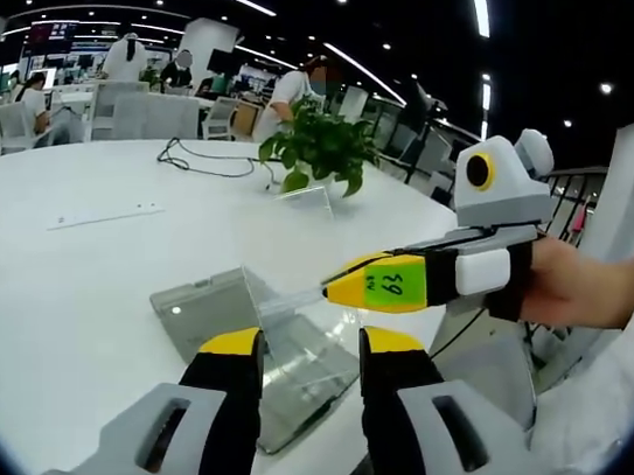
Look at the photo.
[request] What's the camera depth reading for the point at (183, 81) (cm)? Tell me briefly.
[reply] 267.1 centimeters from the camera.
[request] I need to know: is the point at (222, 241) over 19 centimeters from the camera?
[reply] Yep.
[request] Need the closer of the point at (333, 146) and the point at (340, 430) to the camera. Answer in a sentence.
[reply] The point at (340, 430) is closer.
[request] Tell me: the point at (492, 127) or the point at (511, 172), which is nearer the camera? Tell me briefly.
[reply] The point at (511, 172), it seems.
